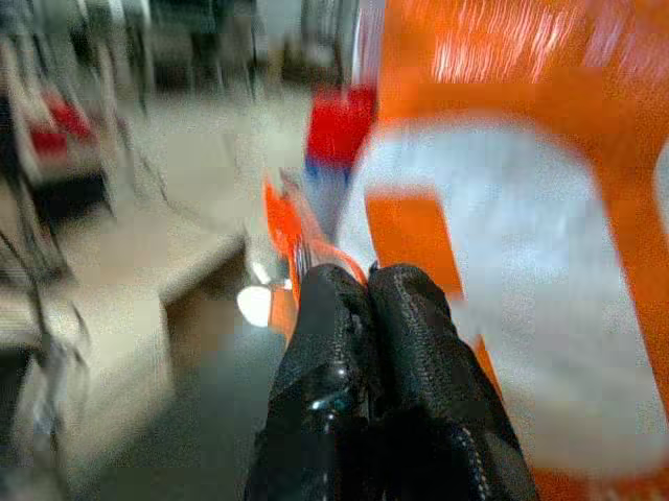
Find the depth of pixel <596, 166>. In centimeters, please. 16.7 centimeters
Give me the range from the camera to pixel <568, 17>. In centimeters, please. 15.7 centimeters
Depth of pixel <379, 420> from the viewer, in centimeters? 6.1 centimeters
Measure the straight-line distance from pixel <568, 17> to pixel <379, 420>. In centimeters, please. 16.7 centimeters
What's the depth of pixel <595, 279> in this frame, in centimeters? 17.8 centimeters
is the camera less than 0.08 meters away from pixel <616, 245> No
